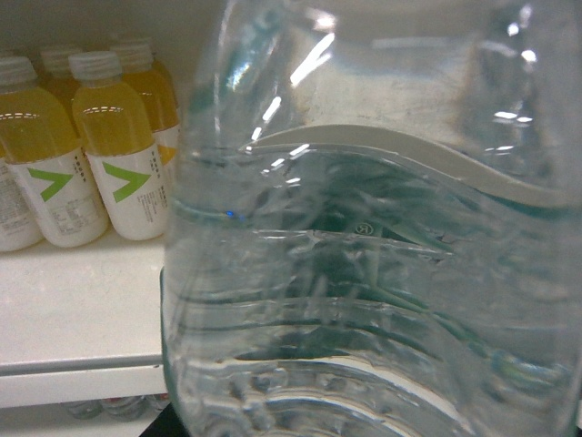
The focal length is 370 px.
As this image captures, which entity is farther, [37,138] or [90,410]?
[90,410]

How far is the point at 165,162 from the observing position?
0.376 meters

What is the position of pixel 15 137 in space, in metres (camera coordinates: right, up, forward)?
(-0.251, 0.081, 0.321)

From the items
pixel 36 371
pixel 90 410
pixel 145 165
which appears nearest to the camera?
pixel 36 371

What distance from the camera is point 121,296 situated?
0.335m

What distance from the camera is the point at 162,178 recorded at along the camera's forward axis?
1.231ft

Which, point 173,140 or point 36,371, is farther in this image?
point 173,140

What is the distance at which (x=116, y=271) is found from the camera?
0.362 metres

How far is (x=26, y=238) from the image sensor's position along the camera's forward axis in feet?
1.259

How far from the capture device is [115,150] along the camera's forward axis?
333 millimetres

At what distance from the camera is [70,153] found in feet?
1.137

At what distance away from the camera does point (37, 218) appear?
36.2cm

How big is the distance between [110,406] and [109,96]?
1.376 feet

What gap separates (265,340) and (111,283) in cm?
23.3

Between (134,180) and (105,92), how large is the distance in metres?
0.082

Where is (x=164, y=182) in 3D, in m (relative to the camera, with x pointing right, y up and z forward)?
(-0.139, 0.047, 0.379)

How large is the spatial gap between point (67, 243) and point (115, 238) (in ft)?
0.152
